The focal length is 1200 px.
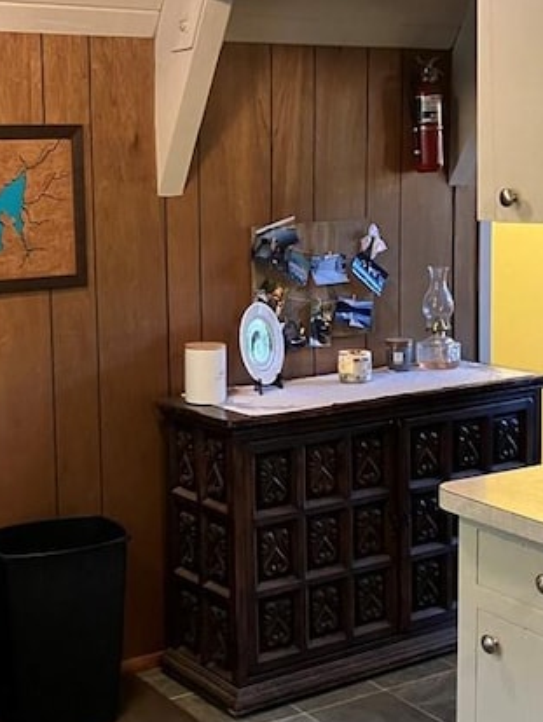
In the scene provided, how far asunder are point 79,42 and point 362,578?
1840 mm

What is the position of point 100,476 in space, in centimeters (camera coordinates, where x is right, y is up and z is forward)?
(-53, -36, 369)

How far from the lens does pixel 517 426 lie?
403cm

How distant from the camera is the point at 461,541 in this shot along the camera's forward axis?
2444mm

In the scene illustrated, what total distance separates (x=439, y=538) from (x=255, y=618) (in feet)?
2.40

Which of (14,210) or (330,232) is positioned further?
(330,232)

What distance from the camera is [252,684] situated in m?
3.52

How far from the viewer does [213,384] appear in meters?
3.62

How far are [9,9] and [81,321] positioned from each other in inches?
36.7

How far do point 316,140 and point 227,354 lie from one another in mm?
782

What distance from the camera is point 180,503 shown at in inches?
147

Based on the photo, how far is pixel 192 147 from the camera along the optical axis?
367 centimetres

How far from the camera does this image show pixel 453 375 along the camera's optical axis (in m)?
4.02

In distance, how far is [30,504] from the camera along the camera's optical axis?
3.56 meters

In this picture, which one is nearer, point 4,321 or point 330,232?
point 4,321

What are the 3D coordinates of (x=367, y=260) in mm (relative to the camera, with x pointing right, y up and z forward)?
(326, 345, 4133)

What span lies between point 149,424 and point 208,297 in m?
0.45

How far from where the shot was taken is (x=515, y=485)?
97.7 inches

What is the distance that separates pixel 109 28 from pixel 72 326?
2.94 feet

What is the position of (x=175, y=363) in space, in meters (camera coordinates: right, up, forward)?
(-0.31, -0.01, 3.81)
